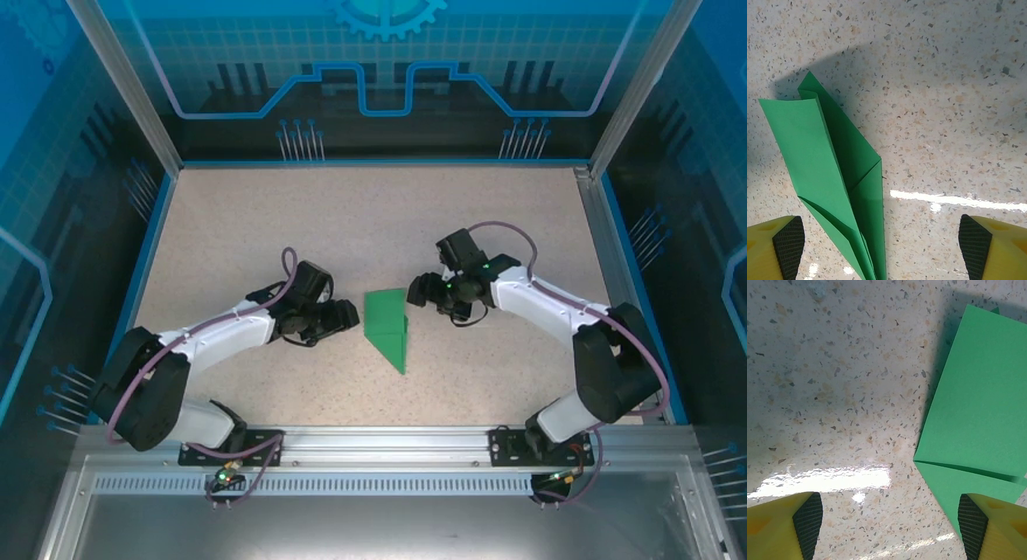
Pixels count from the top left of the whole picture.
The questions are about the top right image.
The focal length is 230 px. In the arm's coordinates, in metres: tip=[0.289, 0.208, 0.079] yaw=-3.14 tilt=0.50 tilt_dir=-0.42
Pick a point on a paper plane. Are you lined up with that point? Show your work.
Paper plane: pixel (834, 175)
Going straight down, the gripper lands at: (928, 169)
Offset right in the picture ~ -0.056 m
Offset up in the picture ~ -0.003 m
Picture right, in the arm's axes = (cos(yaw), sin(yaw)) = (cos(-3.14), sin(-3.14)) = (-1.000, -0.002)
Picture up, in the arm's axes = (-sin(yaw), cos(yaw)) = (0.002, -1.000)
Move = offset right * picture right + offset up * picture up = -0.056 * (-1.000, -0.002) + (-0.003) * (0.002, -1.000) = (0.056, 0.003) m
Goal = tip + move = (0.289, 0.208) + (0.056, 0.003) = (0.345, 0.211) m
Distance to move = sqrt(0.056**2 + 0.003**2) = 0.056 m
Lined up (within 0.02 m)? 0.056 >= 0.02, so no
